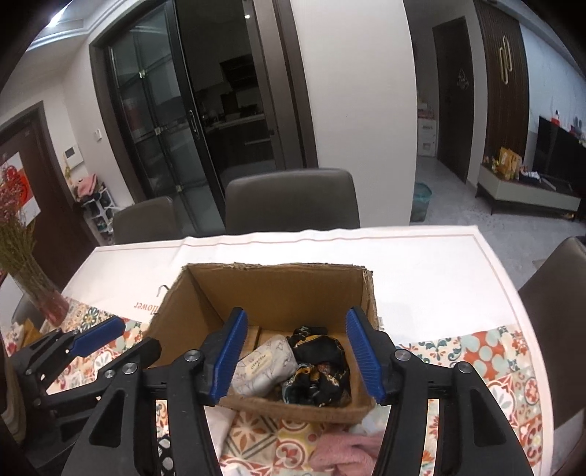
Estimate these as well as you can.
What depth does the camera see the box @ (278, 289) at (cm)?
27.3 centimeters.
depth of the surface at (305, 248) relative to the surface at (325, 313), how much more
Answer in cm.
21.4 centimeters.
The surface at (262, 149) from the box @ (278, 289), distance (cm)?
322.3 centimeters.
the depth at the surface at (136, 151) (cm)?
137.1 centimeters.
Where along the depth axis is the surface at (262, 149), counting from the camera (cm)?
305.4 centimeters.
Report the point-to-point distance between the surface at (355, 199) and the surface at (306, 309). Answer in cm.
37.2 centimeters.
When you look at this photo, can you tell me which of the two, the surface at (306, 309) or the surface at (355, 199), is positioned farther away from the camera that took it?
The surface at (355, 199).
